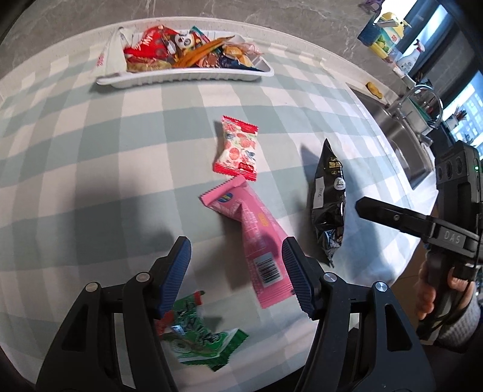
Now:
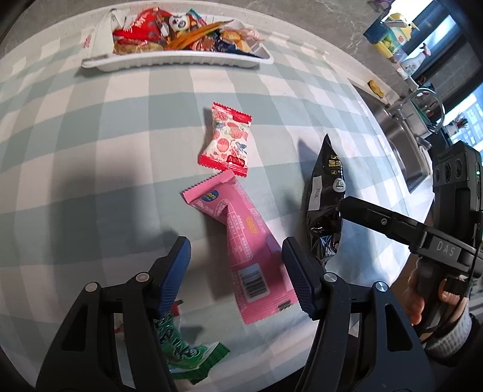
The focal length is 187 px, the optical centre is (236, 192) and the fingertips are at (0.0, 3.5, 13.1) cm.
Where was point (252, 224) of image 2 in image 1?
[263, 218]
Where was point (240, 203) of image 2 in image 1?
[252, 202]
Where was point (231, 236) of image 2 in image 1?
[246, 229]
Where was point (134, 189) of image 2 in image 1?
[157, 195]
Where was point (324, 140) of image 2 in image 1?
[324, 144]
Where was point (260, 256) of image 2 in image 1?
[273, 246]
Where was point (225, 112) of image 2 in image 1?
[234, 123]
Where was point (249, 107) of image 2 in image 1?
[255, 118]
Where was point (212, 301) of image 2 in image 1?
[229, 292]
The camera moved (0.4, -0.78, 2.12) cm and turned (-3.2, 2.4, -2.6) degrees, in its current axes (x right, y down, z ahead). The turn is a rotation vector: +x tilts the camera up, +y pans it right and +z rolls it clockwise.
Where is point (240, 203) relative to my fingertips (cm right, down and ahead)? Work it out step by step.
Match in image 1: (252, 202)
Lens distortion: small
Without the rotation = (252, 202) rotated by (3.2, -2.4, 2.6) degrees = (244, 192)
Disparity in y = 192 - 203 = -11 px
Pixels from centre = 192 - 192 = 0 px
Depth = (focal length * move down - pixels from centre * move ahead) / disparity = (187 * (-0.78) - 0 * 2.12) / (-11) = (-145.86 - 0) / (-11) = -145.86 / (-11) = 13.3 cm
Right of the camera = (x - centre x) * depth / focal length = (240 - 236) * 13.3 / 187 = 0.3 cm
Down from the camera = (y - centre y) * depth / focal length = (203 - 192) * 13.3 / 187 = 0.8 cm
Offset = (right, down, depth) - fingertips = (0.3, 0.8, 13.3) - (0.0, 3.5, 13.1) = (0.3, -2.7, 0.2) cm
Between the fingers? no
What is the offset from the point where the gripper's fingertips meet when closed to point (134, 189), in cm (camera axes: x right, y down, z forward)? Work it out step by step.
Match in image 1: (157, 195)
Lens distortion: too large to triangulate
Depth ≈ 13.9 cm
Right of the camera ≈ -8.5 cm
Down from the camera ≈ -0.3 cm
Offset = (right, down, depth) - fingertips = (-8.5, -0.3, 13.9) - (0.0, 3.5, 13.1) = (-8.5, -3.8, 0.8) cm
Between the fingers? no
